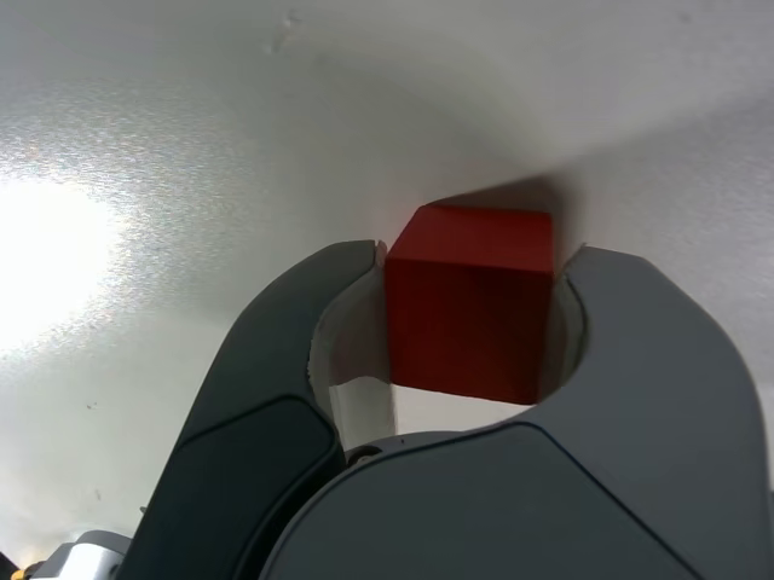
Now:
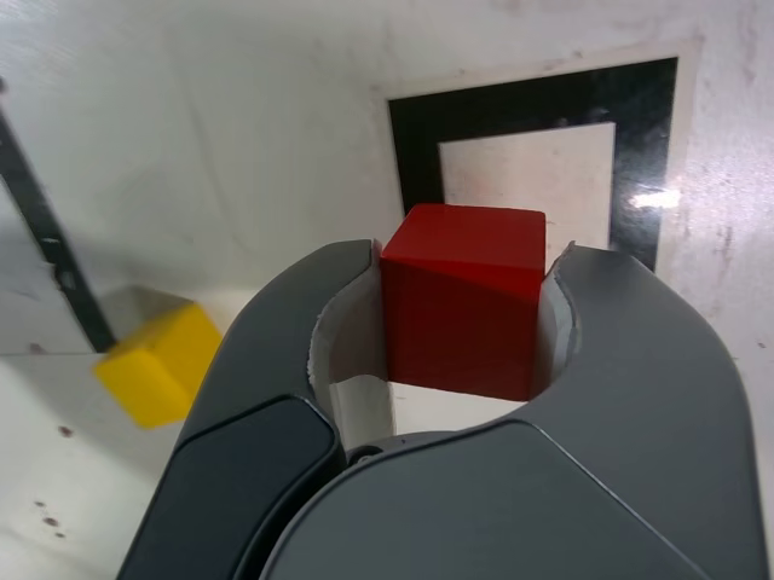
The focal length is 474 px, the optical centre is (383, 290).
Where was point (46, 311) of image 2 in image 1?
out of view
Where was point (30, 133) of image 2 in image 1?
hidden
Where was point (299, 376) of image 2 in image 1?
on the gripper
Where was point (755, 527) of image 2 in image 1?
on the gripper
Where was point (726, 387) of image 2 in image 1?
on the gripper
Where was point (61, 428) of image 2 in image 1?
out of view
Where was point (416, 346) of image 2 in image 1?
moved
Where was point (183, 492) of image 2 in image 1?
on the gripper
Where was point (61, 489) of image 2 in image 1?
out of view
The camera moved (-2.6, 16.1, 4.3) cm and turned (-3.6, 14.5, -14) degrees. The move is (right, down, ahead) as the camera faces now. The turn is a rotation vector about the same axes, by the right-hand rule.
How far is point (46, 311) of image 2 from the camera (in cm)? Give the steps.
Match in image 1: out of view, so can't triangulate
Estimated depth ≈ 26.0 cm
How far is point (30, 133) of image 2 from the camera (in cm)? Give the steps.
Match in image 1: hidden, so can't triangulate
Estimated depth ≈ 20.9 cm
